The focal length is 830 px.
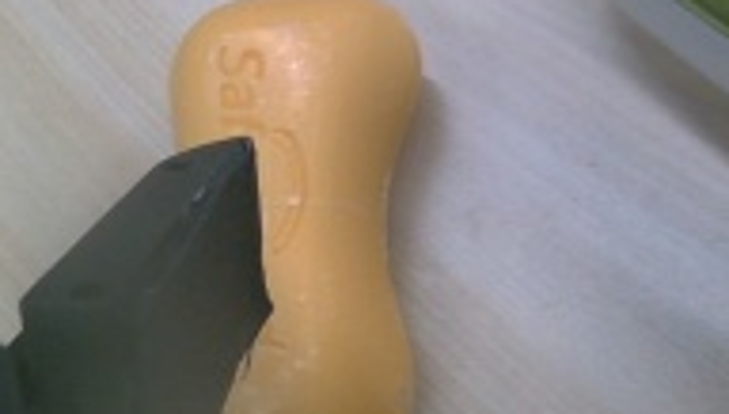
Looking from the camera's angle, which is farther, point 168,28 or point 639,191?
point 168,28

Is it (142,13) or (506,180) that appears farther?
(142,13)

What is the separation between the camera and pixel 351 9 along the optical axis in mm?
155

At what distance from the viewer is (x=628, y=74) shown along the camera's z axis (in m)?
0.17

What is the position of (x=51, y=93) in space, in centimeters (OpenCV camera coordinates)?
(-7.3, -2.7, 20.4)

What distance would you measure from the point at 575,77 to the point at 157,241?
114 mm

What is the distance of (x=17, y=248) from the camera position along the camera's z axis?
19.3 cm

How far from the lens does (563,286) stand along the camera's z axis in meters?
0.16

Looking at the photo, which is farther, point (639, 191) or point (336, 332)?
point (639, 191)

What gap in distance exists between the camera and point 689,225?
0.15m

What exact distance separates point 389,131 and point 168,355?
0.09 m

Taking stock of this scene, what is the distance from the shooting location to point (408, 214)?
170 millimetres

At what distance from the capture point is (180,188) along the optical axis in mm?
87

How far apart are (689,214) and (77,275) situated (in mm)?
118

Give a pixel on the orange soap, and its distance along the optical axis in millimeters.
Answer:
(298, 233), 141 millimeters

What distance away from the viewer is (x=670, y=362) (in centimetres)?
14.7

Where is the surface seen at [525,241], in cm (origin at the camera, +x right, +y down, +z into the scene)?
(3.2, 0.7, 16.1)
